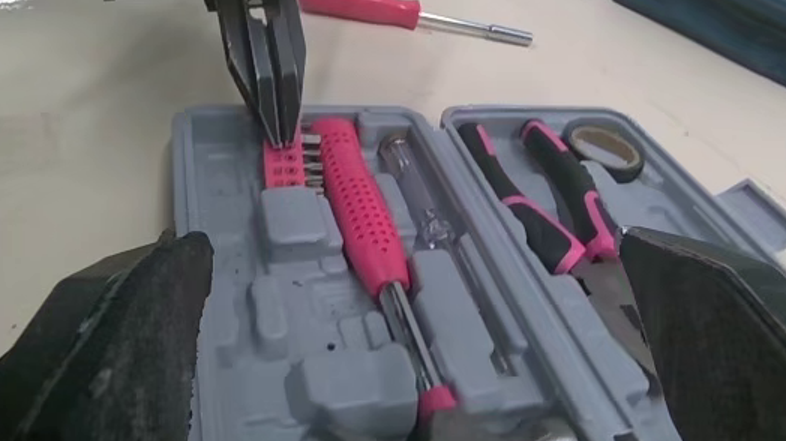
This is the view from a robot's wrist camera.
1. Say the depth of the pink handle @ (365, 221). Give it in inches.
Somewhere near 8.7 inches.
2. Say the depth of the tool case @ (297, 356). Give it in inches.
Somewhere near 7.1 inches.
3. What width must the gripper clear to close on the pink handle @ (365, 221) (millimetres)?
About 20 millimetres.
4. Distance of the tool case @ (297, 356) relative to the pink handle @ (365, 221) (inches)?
About 2.4 inches, straight-line.
